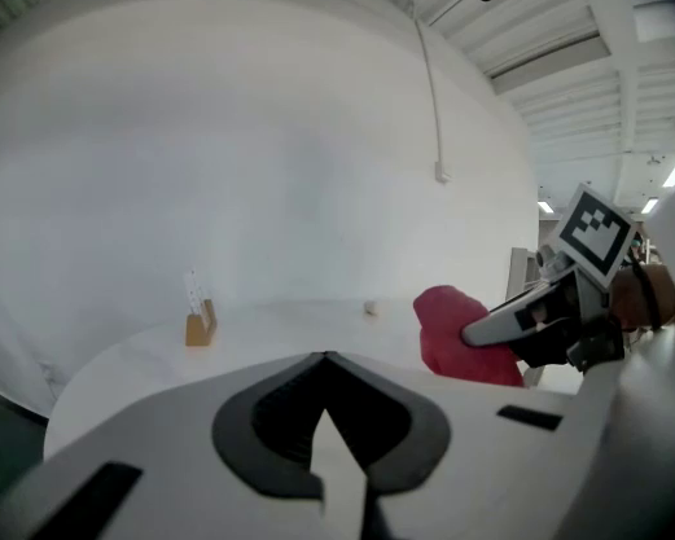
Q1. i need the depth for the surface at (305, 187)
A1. roughly 56.3 cm

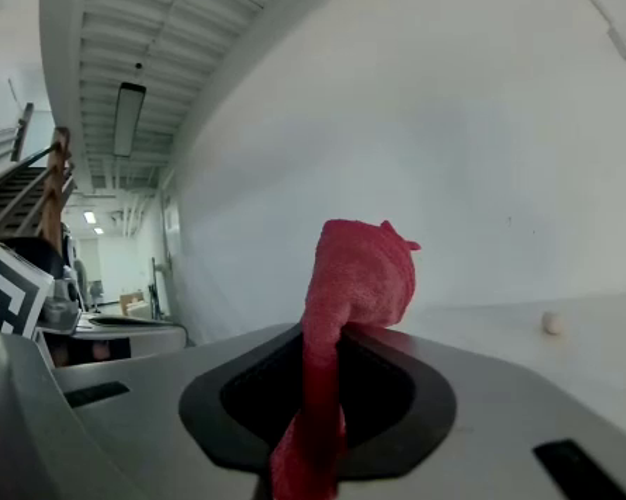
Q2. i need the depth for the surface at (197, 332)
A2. roughly 202.4 cm

